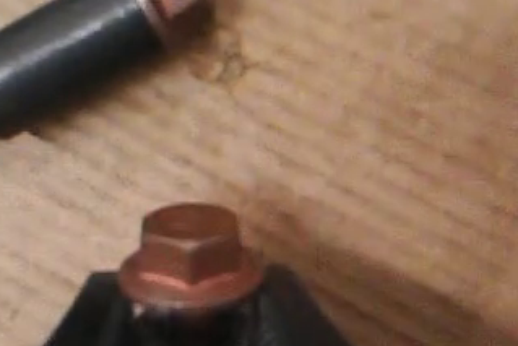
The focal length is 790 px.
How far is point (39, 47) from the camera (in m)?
0.13
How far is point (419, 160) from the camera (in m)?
0.14
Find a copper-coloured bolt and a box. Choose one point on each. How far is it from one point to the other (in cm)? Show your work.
Copper-coloured bolt: at (194, 265), depth ≈ 10.6 cm
Box: at (439, 98), depth ≈ 13.5 cm
Difference across the image ≈ 4.8 cm
Depth difference = 13.5 − 10.6 = 2.9 cm
Distance = √(difference across the image² + depth difference²) = √(4.8² + 2.9²) = 5.6 cm
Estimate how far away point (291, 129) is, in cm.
14.0
